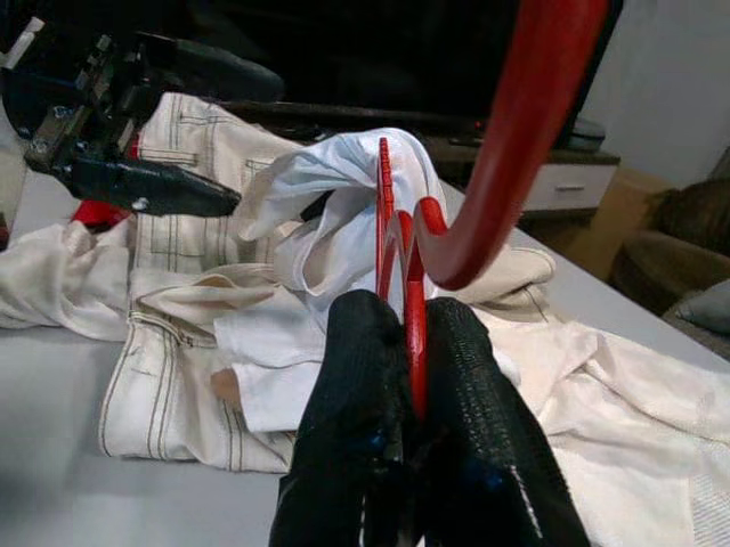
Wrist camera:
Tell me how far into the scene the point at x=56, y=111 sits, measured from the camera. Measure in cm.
19.5
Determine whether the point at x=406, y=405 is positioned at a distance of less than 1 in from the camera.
No
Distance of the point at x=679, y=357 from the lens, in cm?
47.8
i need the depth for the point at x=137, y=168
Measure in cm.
20.3
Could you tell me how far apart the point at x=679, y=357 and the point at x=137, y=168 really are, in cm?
52.4
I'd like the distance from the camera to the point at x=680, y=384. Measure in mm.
410
